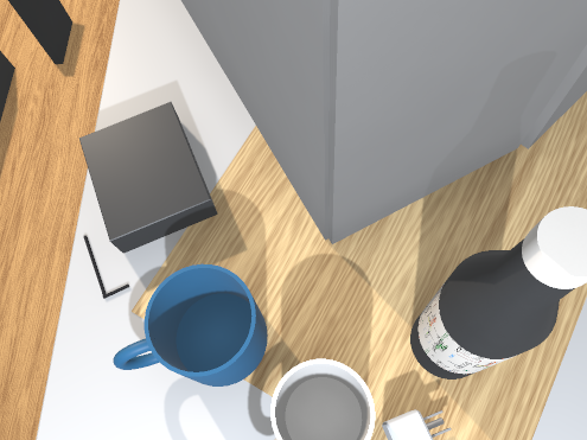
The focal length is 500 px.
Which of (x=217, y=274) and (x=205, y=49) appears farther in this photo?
(x=205, y=49)

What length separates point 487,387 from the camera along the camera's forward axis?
39.8cm

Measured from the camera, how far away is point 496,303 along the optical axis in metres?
0.253

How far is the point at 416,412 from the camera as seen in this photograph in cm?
36.2

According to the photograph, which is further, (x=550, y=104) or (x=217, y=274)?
(x=550, y=104)

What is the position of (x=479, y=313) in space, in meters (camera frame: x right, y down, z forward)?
(0.098, 0.049, 0.265)

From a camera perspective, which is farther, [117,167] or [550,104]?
[117,167]

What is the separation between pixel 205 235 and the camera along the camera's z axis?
465 millimetres

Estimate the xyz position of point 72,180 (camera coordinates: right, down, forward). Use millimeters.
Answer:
(-700, -124, 1563)

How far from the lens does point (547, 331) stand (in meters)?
0.269

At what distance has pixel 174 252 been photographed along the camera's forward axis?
18.12 inches

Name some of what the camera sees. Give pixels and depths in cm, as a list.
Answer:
- box [146, 178]: 45.5 cm
- bottle [510, 294]: 24.0 cm
- mug [317, 418]: 39.2 cm

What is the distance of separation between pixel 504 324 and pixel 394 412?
0.171 meters

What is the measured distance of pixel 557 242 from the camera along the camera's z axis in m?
0.202

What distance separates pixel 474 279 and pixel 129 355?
24.3 centimetres

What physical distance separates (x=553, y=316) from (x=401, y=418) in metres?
0.149

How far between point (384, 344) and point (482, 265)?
6.65 inches

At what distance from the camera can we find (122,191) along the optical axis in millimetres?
452
